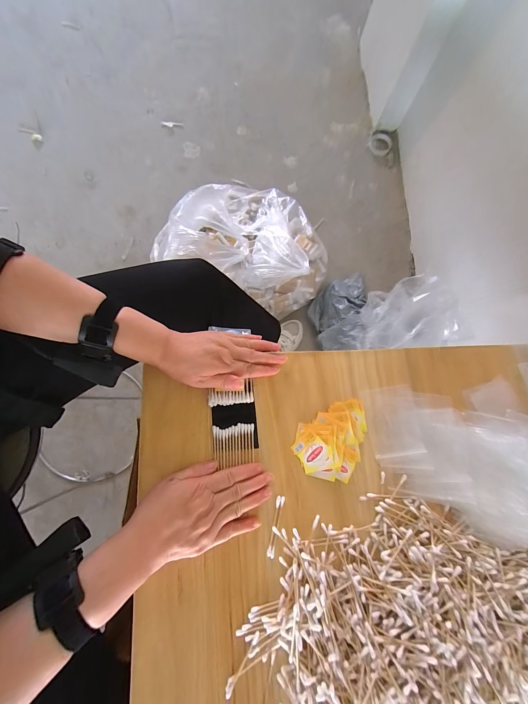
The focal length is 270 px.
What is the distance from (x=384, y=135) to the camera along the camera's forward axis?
1098 millimetres

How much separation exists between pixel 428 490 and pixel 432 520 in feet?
0.132

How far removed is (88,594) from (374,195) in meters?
1.305

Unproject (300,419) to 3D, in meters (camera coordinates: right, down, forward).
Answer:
(0.053, 0.098, 0.391)

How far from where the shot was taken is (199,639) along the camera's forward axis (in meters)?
0.328

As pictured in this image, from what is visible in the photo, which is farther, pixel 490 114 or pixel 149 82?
pixel 149 82

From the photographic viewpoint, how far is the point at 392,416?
1.254 feet

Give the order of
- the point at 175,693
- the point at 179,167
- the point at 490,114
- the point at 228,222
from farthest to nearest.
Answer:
the point at 179,167
the point at 490,114
the point at 228,222
the point at 175,693

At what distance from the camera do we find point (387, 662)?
300 millimetres

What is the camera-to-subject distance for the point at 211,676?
0.323 metres

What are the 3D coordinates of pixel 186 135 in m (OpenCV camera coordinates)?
(-0.312, -0.868, 1.074)

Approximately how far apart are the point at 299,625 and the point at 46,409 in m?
0.436

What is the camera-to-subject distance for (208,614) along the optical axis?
334 mm

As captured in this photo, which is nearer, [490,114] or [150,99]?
[490,114]

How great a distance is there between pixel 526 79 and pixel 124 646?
1.548m

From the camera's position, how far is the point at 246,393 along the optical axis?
1.237 feet

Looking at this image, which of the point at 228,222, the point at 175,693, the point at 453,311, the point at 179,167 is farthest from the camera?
the point at 179,167

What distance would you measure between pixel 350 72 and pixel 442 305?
4.363ft

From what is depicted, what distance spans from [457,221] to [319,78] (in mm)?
920

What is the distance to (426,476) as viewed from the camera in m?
0.360

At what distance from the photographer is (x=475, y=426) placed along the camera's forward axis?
1.195 ft

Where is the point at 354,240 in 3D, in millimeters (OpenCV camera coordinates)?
(341, -417, 1006)

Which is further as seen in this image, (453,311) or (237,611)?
(453,311)
